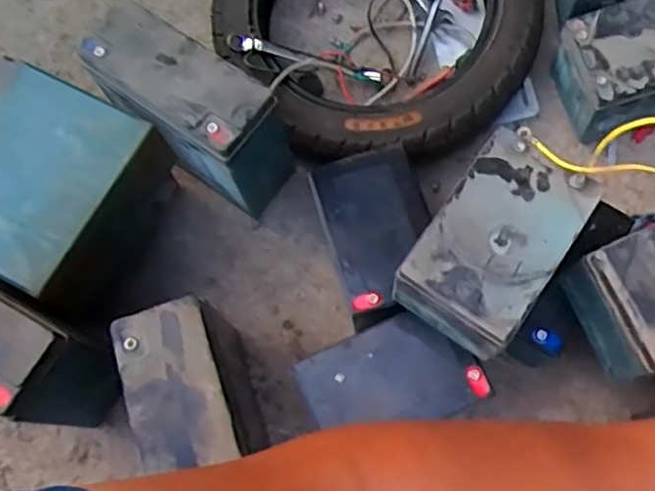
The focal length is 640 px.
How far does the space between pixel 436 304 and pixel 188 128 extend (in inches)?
10.18

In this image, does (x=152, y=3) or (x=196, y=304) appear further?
(x=152, y=3)

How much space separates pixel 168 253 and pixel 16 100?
198 millimetres

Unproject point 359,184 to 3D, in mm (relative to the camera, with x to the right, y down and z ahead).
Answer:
(30, -57, 595)

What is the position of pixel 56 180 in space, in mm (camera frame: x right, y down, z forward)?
(-281, -68, 678)

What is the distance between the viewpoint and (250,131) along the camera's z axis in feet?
1.85

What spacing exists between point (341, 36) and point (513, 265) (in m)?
0.41

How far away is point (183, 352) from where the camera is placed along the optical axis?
490mm

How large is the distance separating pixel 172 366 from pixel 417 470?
256mm

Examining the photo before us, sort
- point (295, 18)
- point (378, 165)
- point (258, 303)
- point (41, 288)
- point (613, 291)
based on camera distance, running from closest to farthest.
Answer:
point (613, 291)
point (41, 288)
point (378, 165)
point (258, 303)
point (295, 18)

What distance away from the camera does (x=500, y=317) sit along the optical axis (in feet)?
1.51

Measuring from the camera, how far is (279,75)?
69.3 centimetres

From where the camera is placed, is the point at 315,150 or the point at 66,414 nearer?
the point at 66,414

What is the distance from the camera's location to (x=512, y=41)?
0.66 m

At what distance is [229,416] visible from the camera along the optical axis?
1.565ft

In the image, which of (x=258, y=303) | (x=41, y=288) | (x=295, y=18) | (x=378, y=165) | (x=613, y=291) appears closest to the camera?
(x=613, y=291)

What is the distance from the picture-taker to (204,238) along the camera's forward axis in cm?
70.2

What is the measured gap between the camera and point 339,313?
0.66m

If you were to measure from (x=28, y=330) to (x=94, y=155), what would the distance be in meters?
0.27

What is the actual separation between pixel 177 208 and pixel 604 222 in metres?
0.44

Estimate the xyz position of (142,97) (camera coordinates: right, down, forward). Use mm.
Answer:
(-168, -134, 588)

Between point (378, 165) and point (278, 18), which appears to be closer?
point (378, 165)

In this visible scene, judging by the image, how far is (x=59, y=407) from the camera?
0.53 metres
